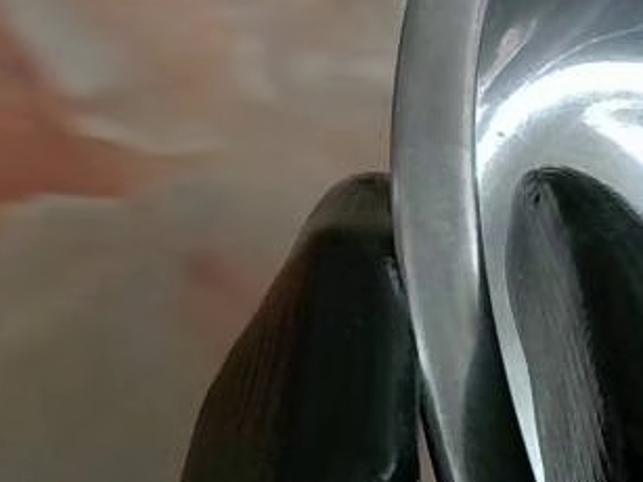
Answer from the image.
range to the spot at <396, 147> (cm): 8
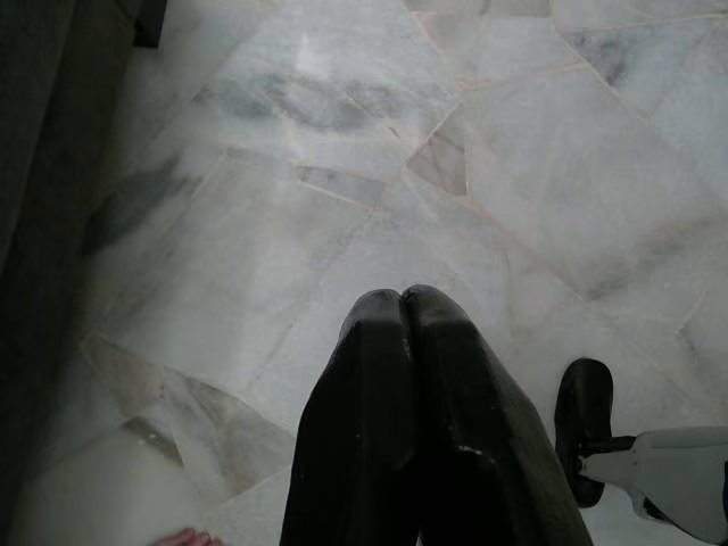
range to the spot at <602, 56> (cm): 75
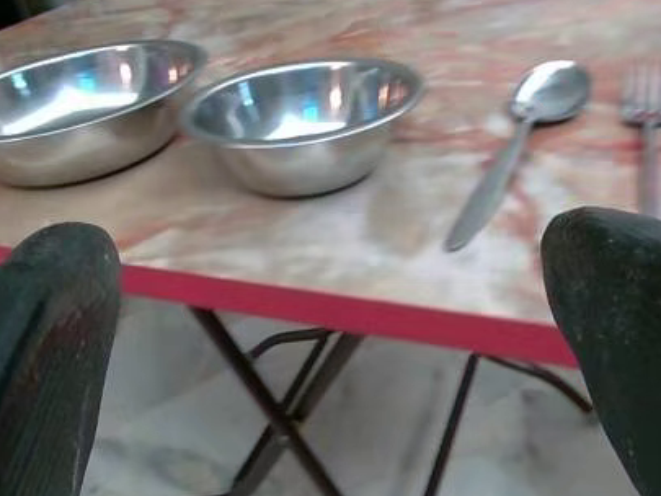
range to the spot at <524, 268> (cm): 24
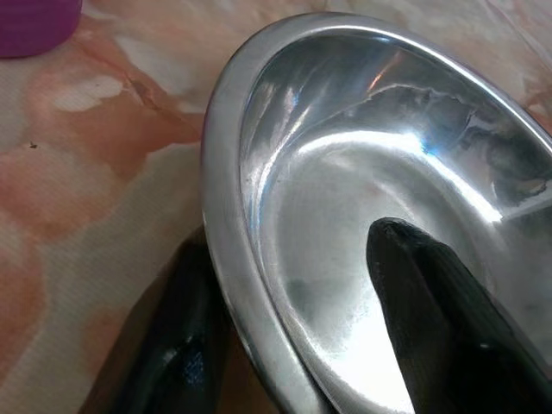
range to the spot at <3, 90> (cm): 11
